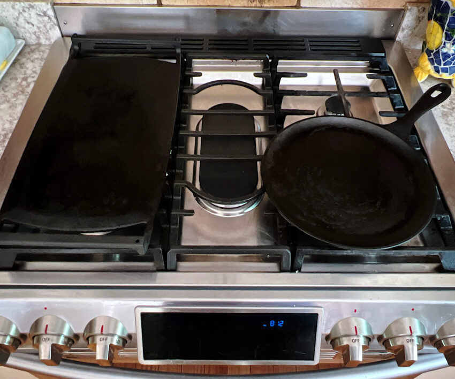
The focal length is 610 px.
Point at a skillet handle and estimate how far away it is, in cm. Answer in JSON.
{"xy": [418, 111], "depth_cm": 107.3}
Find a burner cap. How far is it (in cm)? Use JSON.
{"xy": [335, 106], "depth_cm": 116.6}
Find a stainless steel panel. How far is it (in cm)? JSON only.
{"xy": [228, 20], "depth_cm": 127.8}
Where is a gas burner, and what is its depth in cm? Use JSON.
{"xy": [228, 170], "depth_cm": 106.3}
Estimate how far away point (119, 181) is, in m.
0.97
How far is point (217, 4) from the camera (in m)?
1.26
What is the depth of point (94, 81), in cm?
112.9
